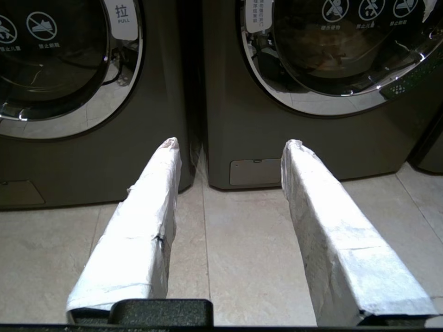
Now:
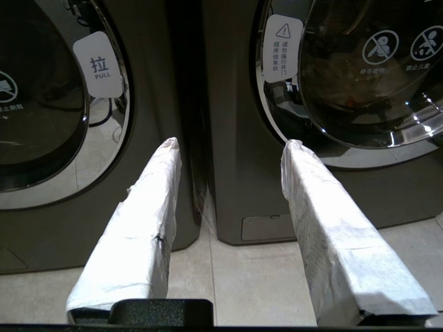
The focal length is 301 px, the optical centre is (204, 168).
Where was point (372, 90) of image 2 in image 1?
[332, 45]
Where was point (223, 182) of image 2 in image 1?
[214, 125]
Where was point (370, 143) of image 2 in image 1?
[333, 91]
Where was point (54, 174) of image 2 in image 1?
[78, 107]
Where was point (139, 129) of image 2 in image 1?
[148, 70]
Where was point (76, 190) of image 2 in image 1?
[94, 123]
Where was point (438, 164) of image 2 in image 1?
[391, 117]
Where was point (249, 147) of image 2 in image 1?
[235, 91]
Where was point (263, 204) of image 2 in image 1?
[248, 148]
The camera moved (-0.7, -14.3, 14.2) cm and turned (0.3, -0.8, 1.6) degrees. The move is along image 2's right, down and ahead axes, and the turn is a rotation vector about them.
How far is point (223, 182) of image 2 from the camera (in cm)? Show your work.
Match in image 1: (214, 125)
Lens distortion: small
Without the rotation = (214, 125) rotated by (-0.3, 0.8, -1.6) degrees = (217, 126)
Shift in y = 126 - 182 = -56 px
Pixels from centre = 126 - 168 = -42 px
Depth = (focal length · move down - pixels from centre · move ahead) / shift = (301 · (-14.3) - (-42) · 14.2) / (-56) = (-4304.3 - (-596.4)) / (-56) = -3707.9 / (-56) = 66.2 cm
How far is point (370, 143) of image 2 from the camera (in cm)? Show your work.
Match in image 1: (333, 91)
Lens distortion: small
Without the rotation = (333, 91) rotated by (-0.3, 0.8, -1.6) degrees = (336, 89)
Shift in y = 89 - 143 = -54 px
Pixels from centre = 89 - 168 = -79 px
Depth = (focal length · move down - pixels from centre · move ahead) / shift = (301 · (-14.3) - (-79) · 14.2) / (-54) = (-4304.3 - (-1121.8)) / (-54) = -3182.5 / (-54) = 58.9 cm
